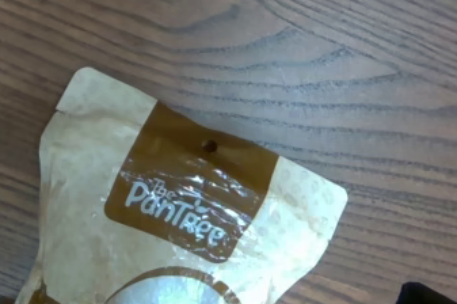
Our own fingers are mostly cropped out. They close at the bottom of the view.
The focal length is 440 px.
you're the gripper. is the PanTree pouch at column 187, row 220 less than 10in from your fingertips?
Yes.
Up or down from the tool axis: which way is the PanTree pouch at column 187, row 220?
Down.
